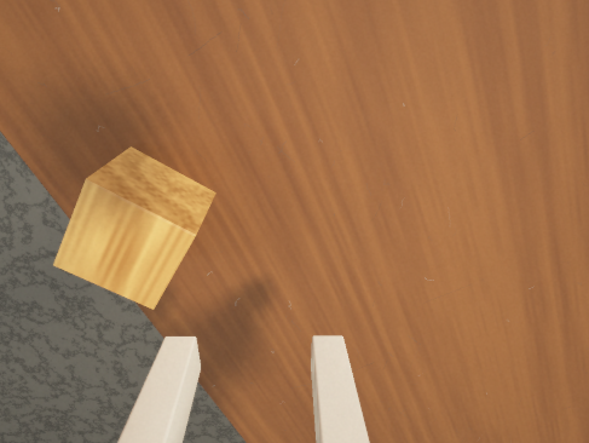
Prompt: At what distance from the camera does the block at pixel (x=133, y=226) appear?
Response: Approx. 0.119m.

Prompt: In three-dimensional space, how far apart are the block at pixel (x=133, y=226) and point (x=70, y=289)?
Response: Approx. 1.183m.

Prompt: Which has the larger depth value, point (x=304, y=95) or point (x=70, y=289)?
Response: Point (x=70, y=289).

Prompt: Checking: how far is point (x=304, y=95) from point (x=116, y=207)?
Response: Approx. 0.076m.

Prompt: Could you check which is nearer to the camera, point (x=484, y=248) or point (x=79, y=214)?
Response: Point (x=79, y=214).

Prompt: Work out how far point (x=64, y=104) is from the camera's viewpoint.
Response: Approx. 0.138m.

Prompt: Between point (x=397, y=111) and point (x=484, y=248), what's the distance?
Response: Approx. 0.075m.

